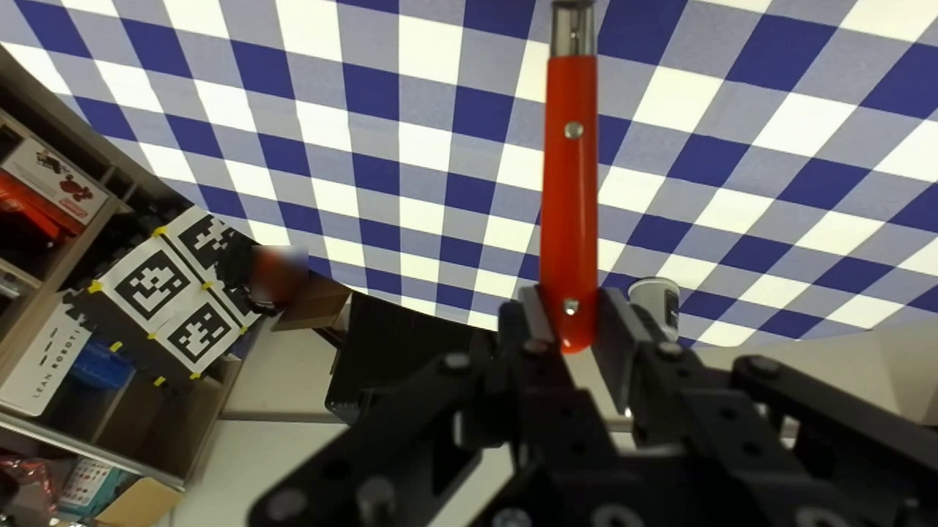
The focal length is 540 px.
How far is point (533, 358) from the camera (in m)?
0.124
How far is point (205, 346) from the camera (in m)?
2.184
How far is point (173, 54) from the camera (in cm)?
39.8
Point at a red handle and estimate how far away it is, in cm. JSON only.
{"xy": [568, 200], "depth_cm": 15.8}
